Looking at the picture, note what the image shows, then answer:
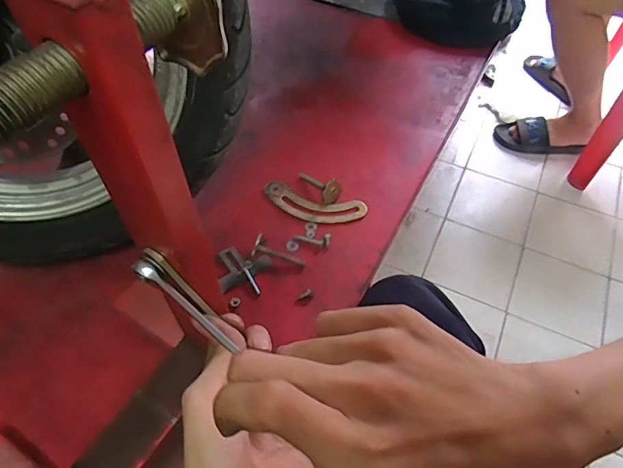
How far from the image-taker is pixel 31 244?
1.584 ft

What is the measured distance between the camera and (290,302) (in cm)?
49.5

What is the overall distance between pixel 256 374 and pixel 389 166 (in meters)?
0.500

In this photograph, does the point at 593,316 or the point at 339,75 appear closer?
the point at 339,75

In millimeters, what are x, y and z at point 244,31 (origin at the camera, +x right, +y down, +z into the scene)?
(-64, -191, 431)

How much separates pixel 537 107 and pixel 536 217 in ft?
1.602

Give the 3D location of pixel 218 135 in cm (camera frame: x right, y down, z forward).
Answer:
(-9.5, -10.1, 46.5)

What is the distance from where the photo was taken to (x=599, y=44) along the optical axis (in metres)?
1.097

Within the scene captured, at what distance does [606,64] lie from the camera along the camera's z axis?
113.6 cm

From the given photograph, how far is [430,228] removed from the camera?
1.175 meters

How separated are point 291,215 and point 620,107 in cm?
106.6

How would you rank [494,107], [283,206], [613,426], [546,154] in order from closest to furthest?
[613,426] < [283,206] < [546,154] < [494,107]

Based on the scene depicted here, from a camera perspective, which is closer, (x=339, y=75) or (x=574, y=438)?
(x=574, y=438)

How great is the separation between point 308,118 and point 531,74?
1235 mm

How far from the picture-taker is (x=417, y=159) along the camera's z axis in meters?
0.633

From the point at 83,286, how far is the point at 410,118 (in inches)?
20.02

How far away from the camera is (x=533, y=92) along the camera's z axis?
1.535 metres

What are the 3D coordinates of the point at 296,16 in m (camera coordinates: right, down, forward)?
(-0.028, -0.413, 0.863)

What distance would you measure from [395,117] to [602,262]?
0.764 meters

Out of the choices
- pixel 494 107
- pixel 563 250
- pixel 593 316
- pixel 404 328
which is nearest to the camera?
pixel 404 328

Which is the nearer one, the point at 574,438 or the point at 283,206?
the point at 574,438

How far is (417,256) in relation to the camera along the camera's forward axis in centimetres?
110.5

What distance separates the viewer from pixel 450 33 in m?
0.786
